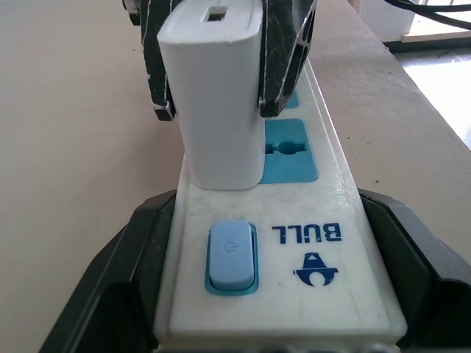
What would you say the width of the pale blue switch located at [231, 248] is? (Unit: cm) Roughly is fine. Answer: 1
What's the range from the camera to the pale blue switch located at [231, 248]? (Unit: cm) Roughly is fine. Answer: 8
